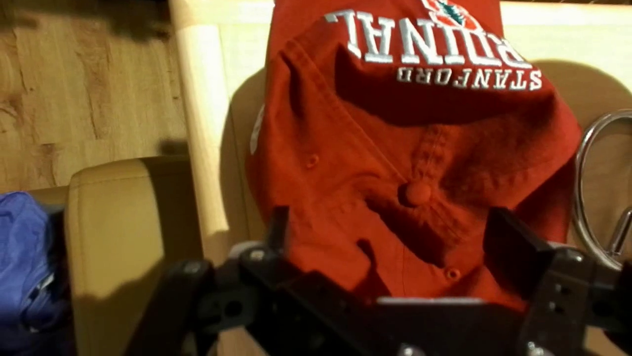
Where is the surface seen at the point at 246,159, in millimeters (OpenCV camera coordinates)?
(-41, -11, 203)

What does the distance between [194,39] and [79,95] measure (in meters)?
0.84

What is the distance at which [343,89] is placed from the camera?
19.2 centimetres

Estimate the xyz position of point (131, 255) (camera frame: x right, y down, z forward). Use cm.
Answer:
(-13.2, 5.4, 25.6)

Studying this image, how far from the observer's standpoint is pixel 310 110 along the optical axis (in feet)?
0.63

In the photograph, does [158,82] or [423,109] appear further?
[158,82]

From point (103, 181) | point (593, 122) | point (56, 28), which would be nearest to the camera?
point (103, 181)

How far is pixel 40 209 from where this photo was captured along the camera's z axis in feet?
1.20

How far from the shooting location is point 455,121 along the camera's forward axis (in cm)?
20.5

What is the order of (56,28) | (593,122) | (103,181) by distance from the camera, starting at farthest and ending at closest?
(56,28)
(593,122)
(103,181)

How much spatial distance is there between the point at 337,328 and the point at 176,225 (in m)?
0.21

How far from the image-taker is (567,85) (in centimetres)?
28.4

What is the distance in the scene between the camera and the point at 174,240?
264 millimetres

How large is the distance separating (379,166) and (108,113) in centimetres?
88.1

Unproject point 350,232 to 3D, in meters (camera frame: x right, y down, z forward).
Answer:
(0.018, 0.030, 0.204)

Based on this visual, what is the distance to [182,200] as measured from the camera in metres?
0.27

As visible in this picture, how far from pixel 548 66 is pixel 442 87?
0.485 feet

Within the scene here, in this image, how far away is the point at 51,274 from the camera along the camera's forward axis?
33.0 centimetres

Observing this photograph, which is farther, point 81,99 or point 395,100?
point 81,99

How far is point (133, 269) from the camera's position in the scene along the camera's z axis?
10.07 inches

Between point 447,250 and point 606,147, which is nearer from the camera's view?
point 447,250

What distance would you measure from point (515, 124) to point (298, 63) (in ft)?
0.40

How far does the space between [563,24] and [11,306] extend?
51.8 cm
